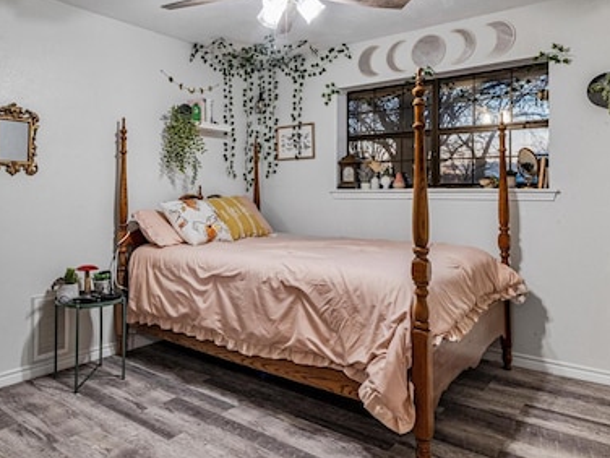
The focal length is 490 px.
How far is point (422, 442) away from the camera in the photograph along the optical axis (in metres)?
2.28

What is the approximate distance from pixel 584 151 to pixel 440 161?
987 mm

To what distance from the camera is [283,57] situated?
4.45 metres

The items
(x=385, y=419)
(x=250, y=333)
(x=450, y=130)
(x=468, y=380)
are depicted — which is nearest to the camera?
(x=385, y=419)

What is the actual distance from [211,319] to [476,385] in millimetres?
1683

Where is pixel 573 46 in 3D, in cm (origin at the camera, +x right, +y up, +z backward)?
(173, 121, -342)

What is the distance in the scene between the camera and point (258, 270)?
2748 mm

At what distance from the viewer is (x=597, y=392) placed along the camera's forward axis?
337 centimetres

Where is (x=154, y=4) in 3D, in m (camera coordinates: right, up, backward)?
(-1.02, 1.53, -3.10)

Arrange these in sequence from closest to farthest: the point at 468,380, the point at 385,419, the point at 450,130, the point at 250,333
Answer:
the point at 385,419
the point at 250,333
the point at 468,380
the point at 450,130

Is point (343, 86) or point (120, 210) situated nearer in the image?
point (120, 210)

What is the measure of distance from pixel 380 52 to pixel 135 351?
3.06 metres

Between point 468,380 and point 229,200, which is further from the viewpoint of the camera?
point 229,200

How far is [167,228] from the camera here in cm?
349

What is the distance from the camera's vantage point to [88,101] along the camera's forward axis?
3214 mm

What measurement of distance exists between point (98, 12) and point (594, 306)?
3852 mm

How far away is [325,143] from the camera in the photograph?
175 inches

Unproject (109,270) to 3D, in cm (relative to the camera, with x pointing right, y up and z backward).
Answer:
(-143, -30, -345)

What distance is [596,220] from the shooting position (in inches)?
136

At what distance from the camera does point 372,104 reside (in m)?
4.40

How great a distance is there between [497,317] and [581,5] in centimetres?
209

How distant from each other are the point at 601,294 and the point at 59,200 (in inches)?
140

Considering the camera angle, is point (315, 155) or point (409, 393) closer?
point (409, 393)
